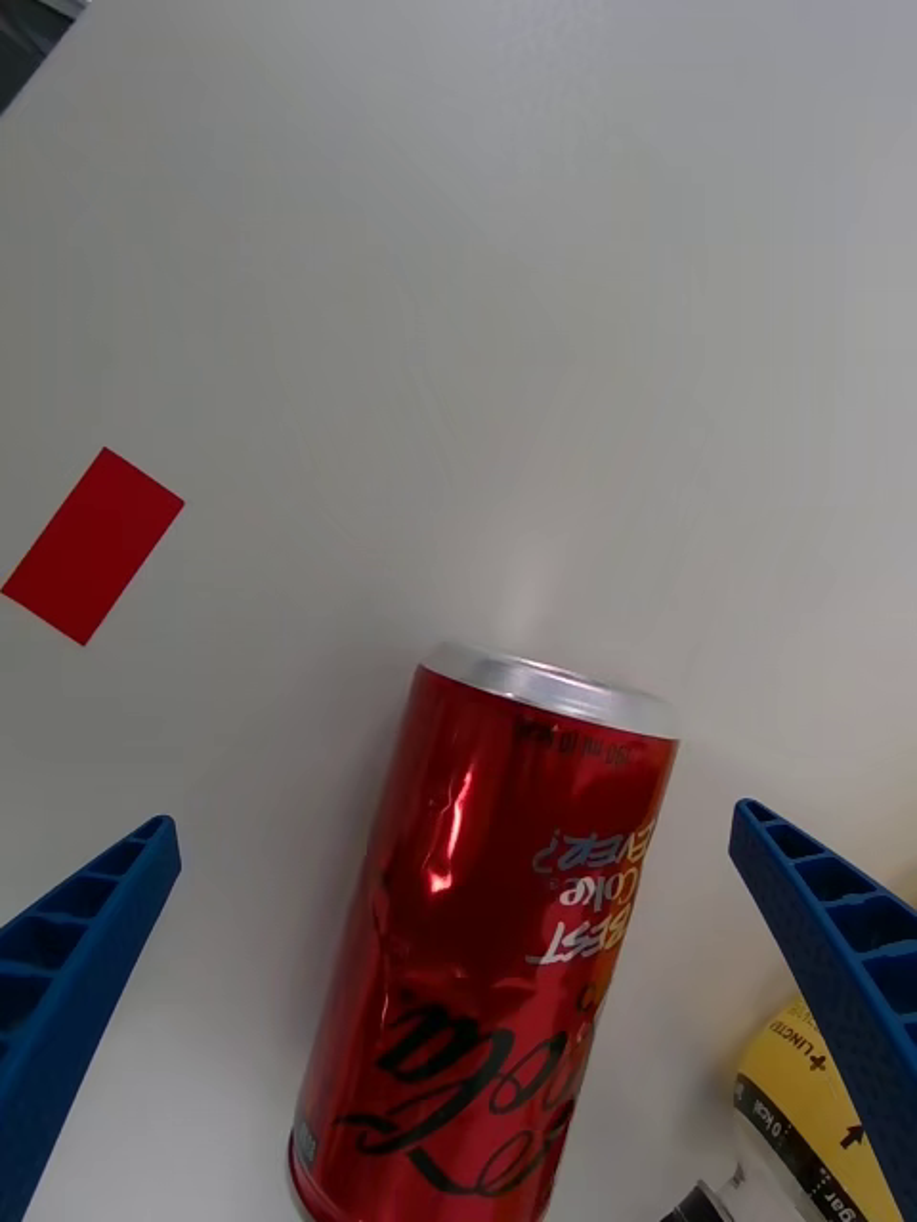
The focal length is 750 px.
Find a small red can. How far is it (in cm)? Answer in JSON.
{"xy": [491, 905], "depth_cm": 12.3}
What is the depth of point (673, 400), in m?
0.18
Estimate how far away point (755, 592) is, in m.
0.19
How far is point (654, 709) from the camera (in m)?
0.18
